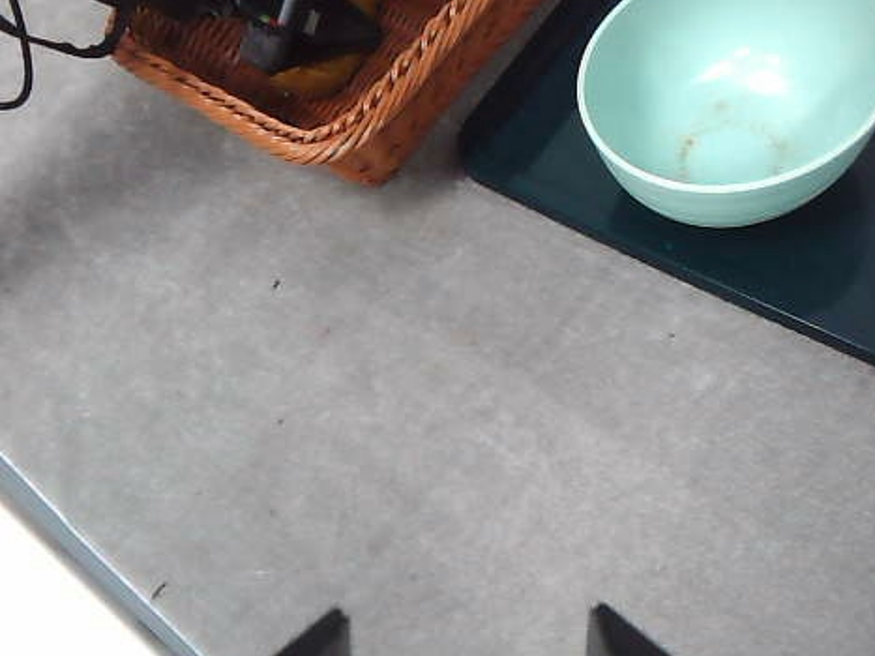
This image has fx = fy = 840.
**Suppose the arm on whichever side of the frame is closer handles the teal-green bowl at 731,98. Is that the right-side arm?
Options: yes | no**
yes

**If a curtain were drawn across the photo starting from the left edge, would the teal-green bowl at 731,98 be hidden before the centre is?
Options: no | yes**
no

